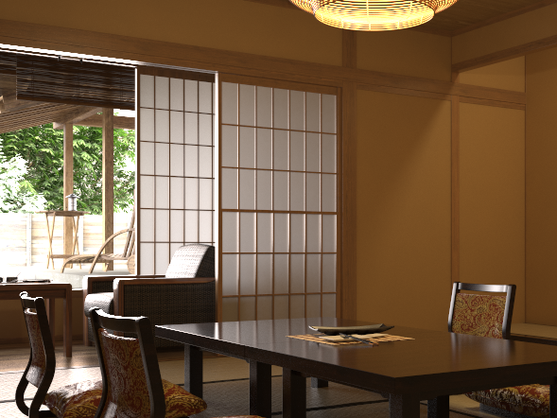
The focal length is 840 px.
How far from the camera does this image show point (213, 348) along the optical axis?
3.54 m

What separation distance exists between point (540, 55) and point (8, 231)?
852 centimetres

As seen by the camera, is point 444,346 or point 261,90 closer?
point 444,346

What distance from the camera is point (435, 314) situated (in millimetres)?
6606

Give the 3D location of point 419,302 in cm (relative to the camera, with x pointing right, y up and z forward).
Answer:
(111, -74, 653)

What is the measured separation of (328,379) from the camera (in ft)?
9.76

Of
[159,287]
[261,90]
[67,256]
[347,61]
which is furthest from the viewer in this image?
[67,256]

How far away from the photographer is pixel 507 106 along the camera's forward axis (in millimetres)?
7050

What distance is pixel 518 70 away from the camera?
7137 mm

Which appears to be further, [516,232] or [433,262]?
[516,232]

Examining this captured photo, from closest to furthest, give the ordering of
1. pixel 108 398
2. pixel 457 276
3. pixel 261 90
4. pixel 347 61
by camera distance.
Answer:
pixel 108 398, pixel 347 61, pixel 457 276, pixel 261 90

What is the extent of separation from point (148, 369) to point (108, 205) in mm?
7893

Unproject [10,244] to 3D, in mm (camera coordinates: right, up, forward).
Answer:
(-3905, -530, 12691)

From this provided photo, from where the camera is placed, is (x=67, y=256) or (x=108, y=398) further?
(x=67, y=256)

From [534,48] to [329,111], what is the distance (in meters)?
4.20

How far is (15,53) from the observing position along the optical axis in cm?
689

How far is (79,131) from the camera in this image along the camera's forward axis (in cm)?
2035

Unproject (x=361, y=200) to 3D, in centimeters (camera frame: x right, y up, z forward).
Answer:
(63, 6, 631)

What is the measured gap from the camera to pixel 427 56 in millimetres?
6669

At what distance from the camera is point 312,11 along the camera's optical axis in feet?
11.7

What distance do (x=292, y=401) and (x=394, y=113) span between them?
373 cm

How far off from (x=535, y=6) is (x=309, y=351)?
12.9 ft

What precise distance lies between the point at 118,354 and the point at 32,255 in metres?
10.8
